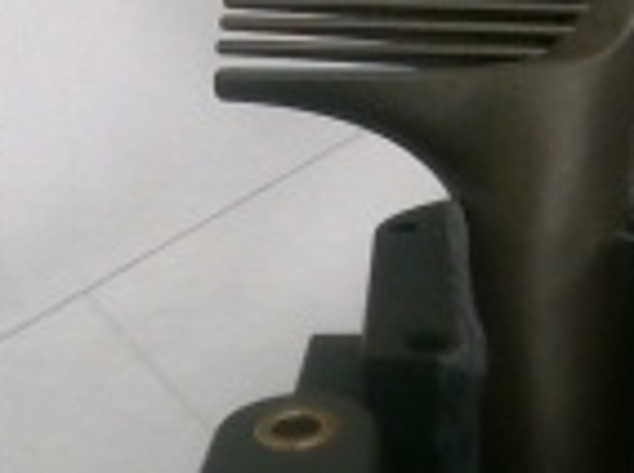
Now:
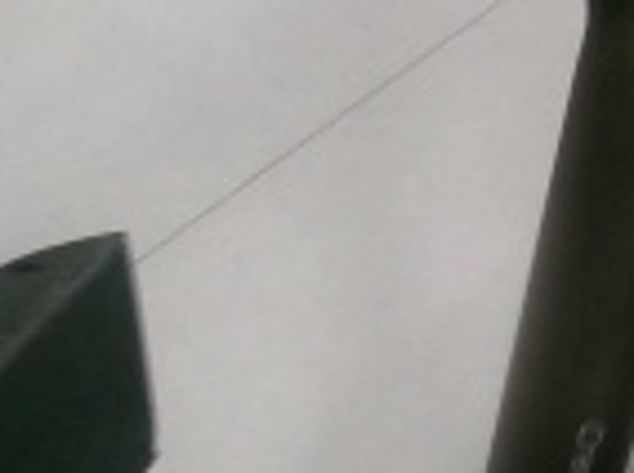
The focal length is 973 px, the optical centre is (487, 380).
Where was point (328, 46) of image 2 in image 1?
out of view
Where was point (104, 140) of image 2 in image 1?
hidden
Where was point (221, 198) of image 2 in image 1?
hidden
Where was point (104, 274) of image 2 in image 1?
on the gripper
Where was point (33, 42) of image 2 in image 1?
out of view
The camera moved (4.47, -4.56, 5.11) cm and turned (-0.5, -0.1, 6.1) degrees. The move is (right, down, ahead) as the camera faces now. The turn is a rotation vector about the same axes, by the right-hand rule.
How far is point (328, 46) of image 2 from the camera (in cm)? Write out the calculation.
Same point in image 1: out of view, so can't triangulate
Estimated depth ≈ 25.6 cm
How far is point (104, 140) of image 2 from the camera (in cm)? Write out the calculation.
Same point in image 1: hidden, so can't triangulate
Estimated depth ≈ 22.8 cm
